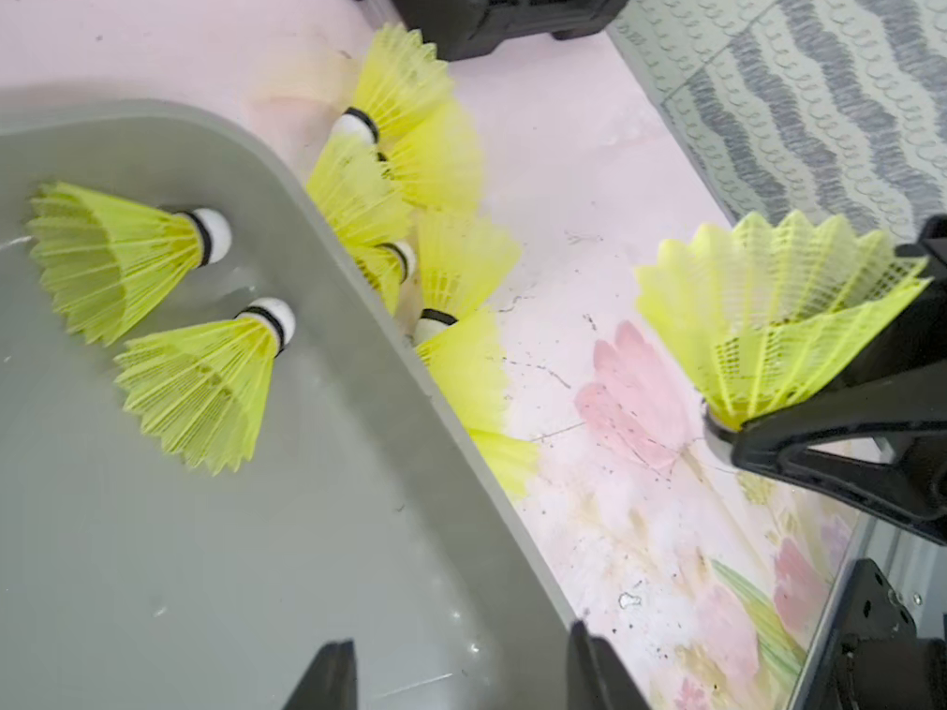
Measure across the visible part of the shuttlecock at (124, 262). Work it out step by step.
Real size ≈ 5.7 cm
Endpoints: (110, 341), (135, 201)
Size in pixels = √((135 − 110)² + (341 − 201)²) = 142 px
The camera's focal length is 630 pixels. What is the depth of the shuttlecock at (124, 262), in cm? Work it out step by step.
Depth = focal length × real size ÷ size in pixels = 630 × 5.7 ÷ 142 = 25.3 cm
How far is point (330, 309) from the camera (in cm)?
30.6
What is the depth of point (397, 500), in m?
0.325
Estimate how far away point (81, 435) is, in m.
0.264
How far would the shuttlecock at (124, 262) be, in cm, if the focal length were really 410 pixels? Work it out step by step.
Depth = focal length × real size ÷ size in pixels = 410 × 5.7 ÷ 142 = 16.5 cm
